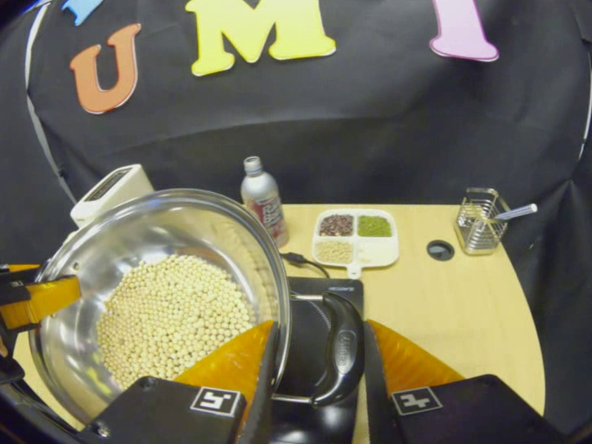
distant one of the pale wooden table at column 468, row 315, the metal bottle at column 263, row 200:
the metal bottle
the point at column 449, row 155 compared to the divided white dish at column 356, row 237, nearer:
the divided white dish at column 356, row 237
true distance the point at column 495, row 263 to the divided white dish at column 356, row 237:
28 cm
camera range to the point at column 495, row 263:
38 cm
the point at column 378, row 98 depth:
53 cm
